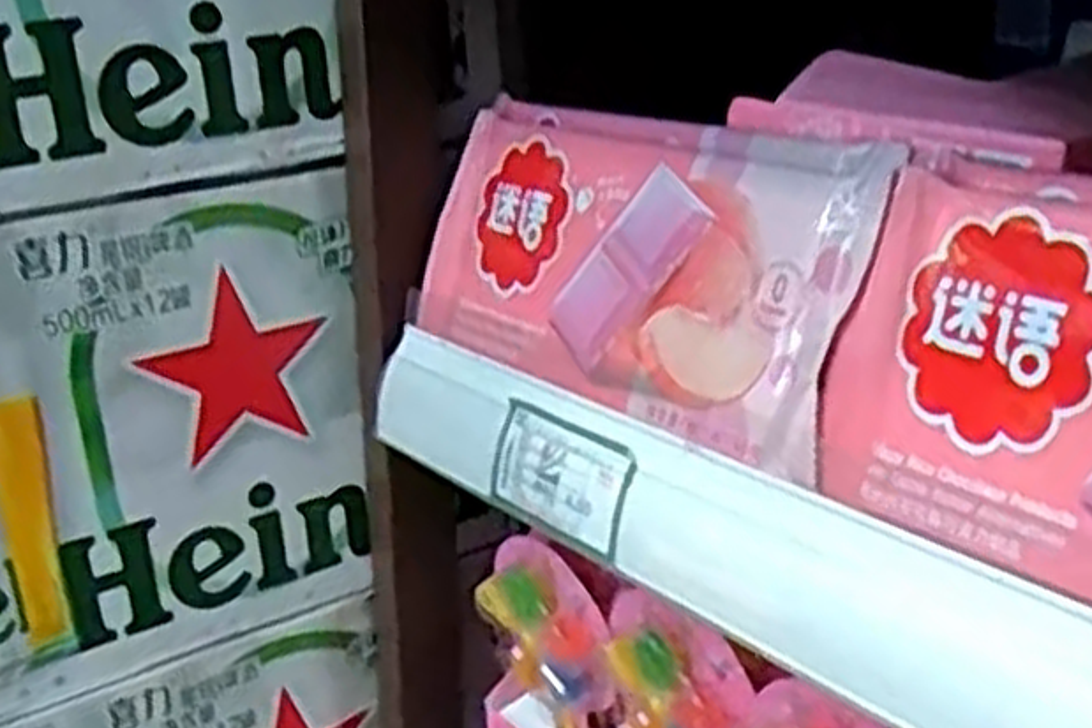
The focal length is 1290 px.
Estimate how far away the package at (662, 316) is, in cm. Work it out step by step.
Edge pixels: (447, 202), (847, 313)
True size ~ 13.0 cm
Apparent size = sqrt((847 - 447)**2 + (313 - 202)**2) = 415 px
Depth = focal length * true size / apparent size = 1290 * 13.0 / 415 = 40.4 cm
